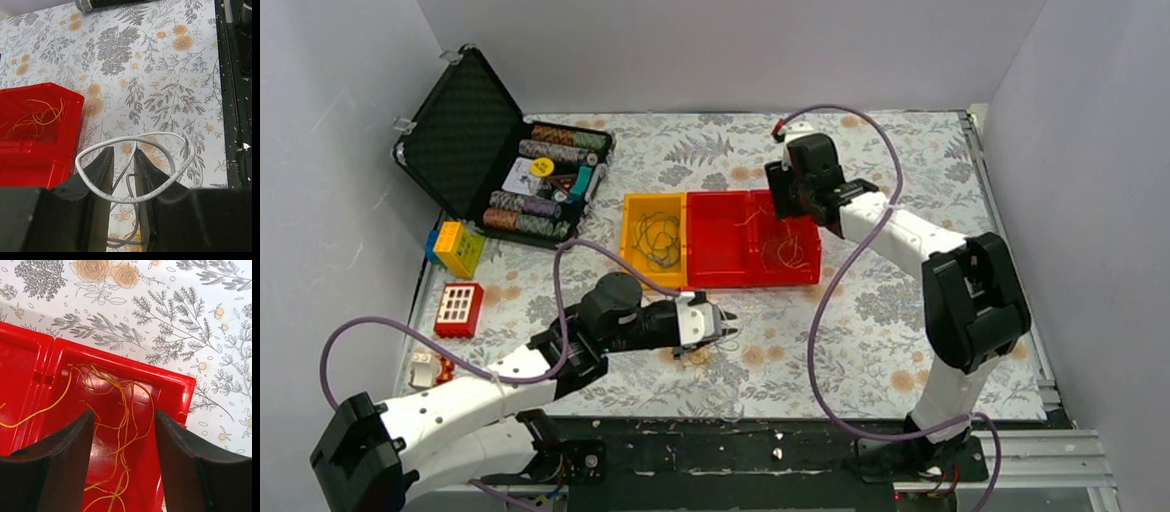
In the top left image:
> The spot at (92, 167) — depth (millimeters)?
Approximately 103 mm.
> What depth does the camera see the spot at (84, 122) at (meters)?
Depth: 0.398 m.
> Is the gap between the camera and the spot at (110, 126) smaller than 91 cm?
Yes
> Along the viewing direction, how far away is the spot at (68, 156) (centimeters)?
I'd say 33.6 cm.
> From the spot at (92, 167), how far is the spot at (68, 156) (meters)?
My estimate is 0.248 m.
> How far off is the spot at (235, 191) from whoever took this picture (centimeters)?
3.4 cm.
